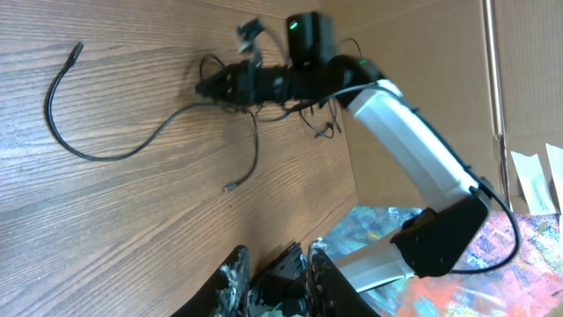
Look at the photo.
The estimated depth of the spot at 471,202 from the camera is 31.6 cm.
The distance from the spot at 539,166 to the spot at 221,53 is 82.6 cm.
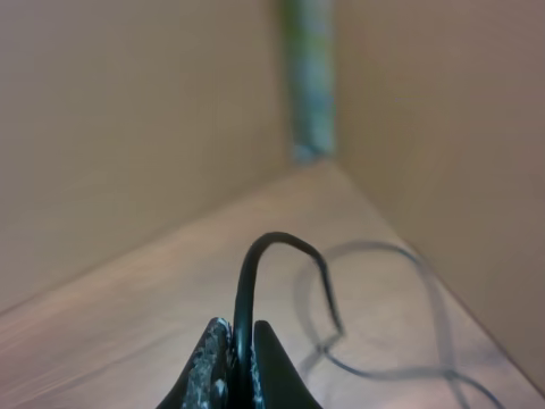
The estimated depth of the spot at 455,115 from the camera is 35.6 cm.
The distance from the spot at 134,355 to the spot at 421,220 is 44.1 cm.
